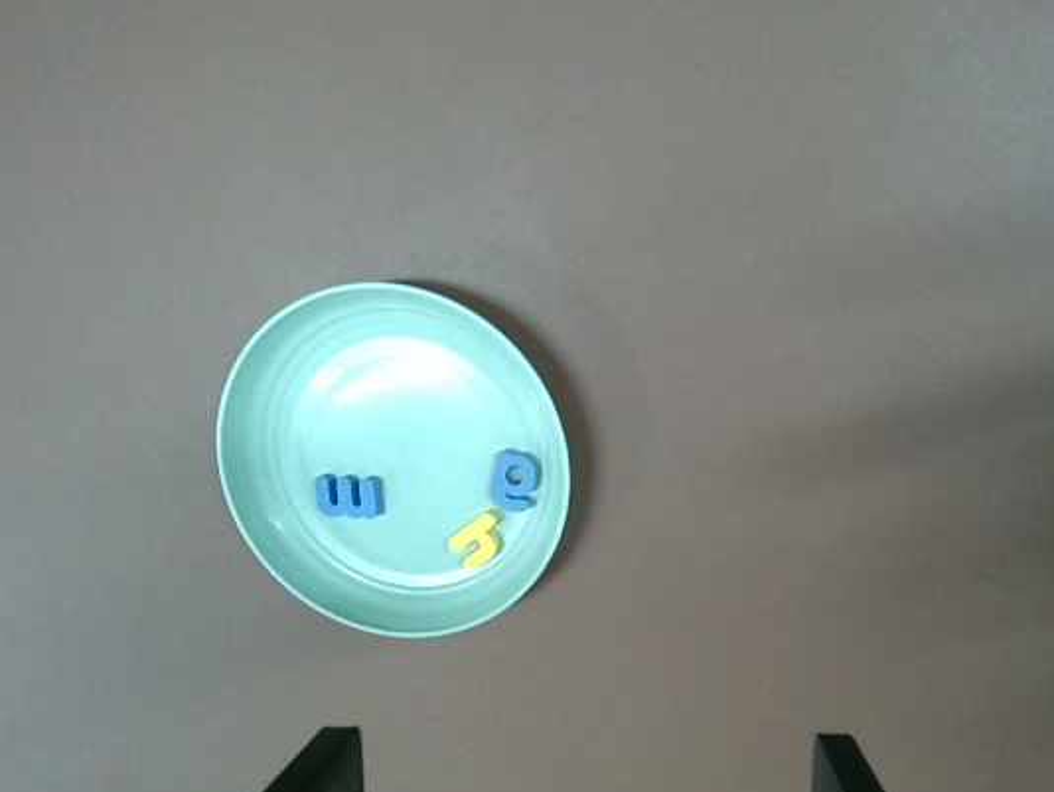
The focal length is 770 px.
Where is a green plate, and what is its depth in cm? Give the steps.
Pixel: (391, 439)
Edge pixels: (262, 328), (525, 592)
Span in pixels = sqrt((525 - 262)^2 + (592 - 328)^2) = 373 px
Real span ≈ 19.8 cm
Depth = focal length * real span / span in pixels = 770 * 19.8 / 373 = 40.9 cm
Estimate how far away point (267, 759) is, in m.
0.508
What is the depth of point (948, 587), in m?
0.428
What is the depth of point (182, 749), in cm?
51.2
